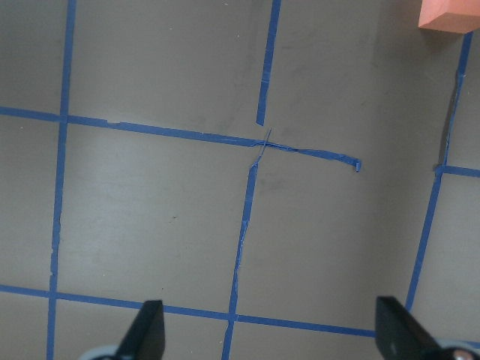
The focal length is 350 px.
I need to know whether the orange block is less than 33 inches from the hand's fingertips.
Yes.
